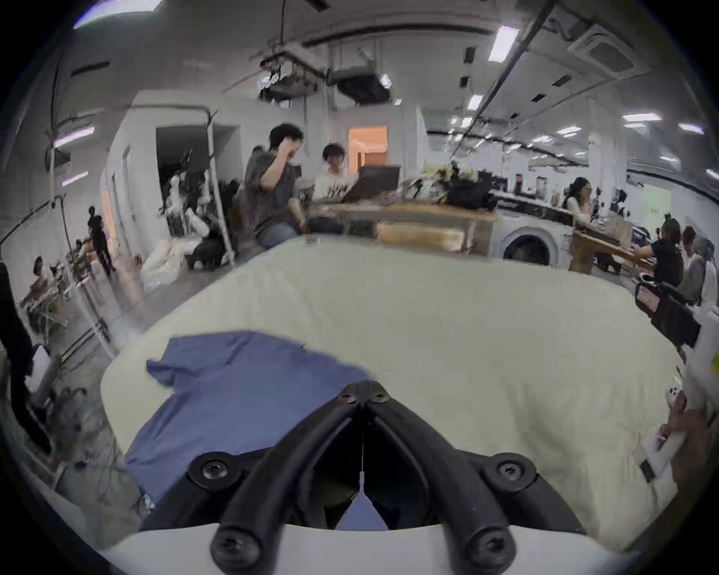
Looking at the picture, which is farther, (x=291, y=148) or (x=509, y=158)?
(x=509, y=158)

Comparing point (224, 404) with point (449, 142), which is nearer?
point (224, 404)

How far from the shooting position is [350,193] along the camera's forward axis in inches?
38.66

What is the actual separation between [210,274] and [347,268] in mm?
2140

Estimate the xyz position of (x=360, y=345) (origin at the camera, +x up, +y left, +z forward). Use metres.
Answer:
(-0.110, -0.002, 0.399)

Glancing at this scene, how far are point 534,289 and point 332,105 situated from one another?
6545mm

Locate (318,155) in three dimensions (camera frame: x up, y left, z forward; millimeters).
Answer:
(3563, 1117, 4948)

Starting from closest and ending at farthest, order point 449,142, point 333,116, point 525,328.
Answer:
point 525,328 → point 333,116 → point 449,142

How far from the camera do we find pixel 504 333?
40.9 cm

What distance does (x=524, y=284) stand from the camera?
2.016 ft

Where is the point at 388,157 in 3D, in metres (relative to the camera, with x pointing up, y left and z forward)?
(3.565, -0.773, 5.099)

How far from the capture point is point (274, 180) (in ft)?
3.64

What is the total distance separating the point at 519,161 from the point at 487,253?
7.62 metres

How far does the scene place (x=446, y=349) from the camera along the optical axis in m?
0.38

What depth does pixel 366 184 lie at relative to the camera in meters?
1.03

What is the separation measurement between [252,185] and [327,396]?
1228mm

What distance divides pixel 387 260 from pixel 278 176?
886 mm

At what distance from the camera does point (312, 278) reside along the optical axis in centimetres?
64.0

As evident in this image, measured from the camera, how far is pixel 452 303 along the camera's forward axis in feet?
1.71

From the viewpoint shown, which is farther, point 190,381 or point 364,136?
point 364,136

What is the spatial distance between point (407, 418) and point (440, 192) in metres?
1.22

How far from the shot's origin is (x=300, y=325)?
0.45 m

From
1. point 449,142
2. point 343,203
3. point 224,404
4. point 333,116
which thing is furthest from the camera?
point 449,142
